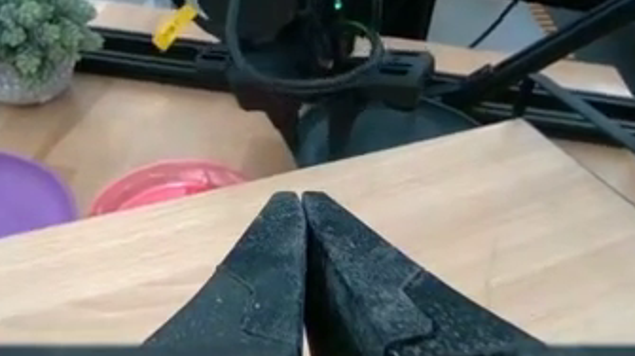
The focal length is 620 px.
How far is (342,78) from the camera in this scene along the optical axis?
39.5 cm

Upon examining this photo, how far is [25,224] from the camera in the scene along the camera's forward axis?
465mm

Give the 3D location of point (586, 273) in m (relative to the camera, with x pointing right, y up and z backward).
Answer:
(0.125, -0.044, -0.309)

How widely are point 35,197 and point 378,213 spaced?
0.305 metres

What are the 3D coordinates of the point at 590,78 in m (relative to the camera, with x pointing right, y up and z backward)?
(0.327, 0.122, -0.771)

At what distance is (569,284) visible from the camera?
0.302 metres

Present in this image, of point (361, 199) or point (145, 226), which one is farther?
point (361, 199)

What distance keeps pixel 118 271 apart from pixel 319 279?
0.205 m

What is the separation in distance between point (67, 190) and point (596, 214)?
37.0 centimetres

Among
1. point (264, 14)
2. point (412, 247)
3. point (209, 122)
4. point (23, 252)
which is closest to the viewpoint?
point (23, 252)

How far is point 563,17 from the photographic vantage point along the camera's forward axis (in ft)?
2.855

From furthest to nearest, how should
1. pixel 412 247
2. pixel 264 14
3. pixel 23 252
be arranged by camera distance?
pixel 264 14
pixel 412 247
pixel 23 252

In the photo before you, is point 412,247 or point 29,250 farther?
point 412,247

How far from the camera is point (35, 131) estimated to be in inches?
22.29

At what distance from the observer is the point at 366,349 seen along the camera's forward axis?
0.069m

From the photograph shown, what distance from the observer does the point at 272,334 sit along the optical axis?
0.204 ft

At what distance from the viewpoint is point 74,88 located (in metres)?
0.631

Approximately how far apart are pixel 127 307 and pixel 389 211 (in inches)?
5.54

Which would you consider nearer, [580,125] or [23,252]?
[23,252]

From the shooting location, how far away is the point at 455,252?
1.013 feet

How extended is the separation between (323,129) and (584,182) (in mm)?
197

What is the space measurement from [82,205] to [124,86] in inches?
7.56

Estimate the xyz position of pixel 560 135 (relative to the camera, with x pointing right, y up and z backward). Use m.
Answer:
(0.250, 0.046, -0.668)
